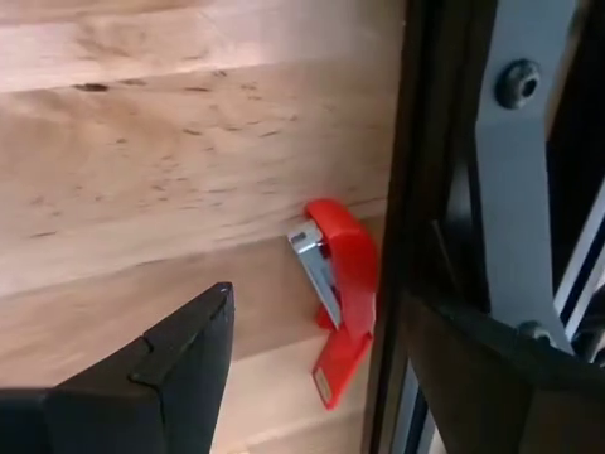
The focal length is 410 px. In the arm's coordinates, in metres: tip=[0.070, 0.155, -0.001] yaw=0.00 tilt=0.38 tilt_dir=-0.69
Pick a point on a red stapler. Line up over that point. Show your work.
Red stapler: at (334, 296)
Going straight down, the gripper lands at: (314, 278)
Error right in the image ≈ 0.006 m
Error up in the image ≈ -0.007 m
Image right, in the arm's axes = (cos(yaw), sin(yaw)) = (cos(0.00), sin(0.00)) = (1.000, 0.000)
Image up, in the arm's axes = (-sin(yaw), cos(yaw)) = (0.000, 1.000)
Move = error right × image right + error up × image up = 0.006 × (1.000, 0.000) + (-0.007) × (0.000, 1.000) = (0.006, -0.007) m
Goal = tip + move = (0.070, 0.155) + (0.006, -0.007) = (0.076, 0.148) m
Length of the move = √(0.006² + (-0.007)²) = 0.009 m
Lined up before the move (within 0.02 m)? 0.009 < 0.02, so yes
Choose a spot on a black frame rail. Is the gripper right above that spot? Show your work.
Black frame rail: at (429, 189)
Going straight down, the gripper lands at: (314, 278)
Error right in the image ≈ 0.025 m
Error up in the image ≈ 0.029 m
Image right, in the arm's axes = (cos(yaw), sin(yaw)) = (cos(0.00), sin(0.00)) = (1.000, 0.000)
Image up, in the arm's axes = (-sin(yaw), cos(yaw)) = (0.000, 1.000)
Move = error right × image right + error up × image up = 0.025 × (1.000, 0.000) + 0.029 × (0.000, 1.000) = (0.025, 0.029) m
Goal = tip + move = (0.070, 0.155) + (0.025, 0.029) = (0.095, 0.184) m
Length of the move = √(0.025² + 0.029²) = 0.038 m
Lined up (within 0.02 m)? 0.038 ≥ 0.02, so no
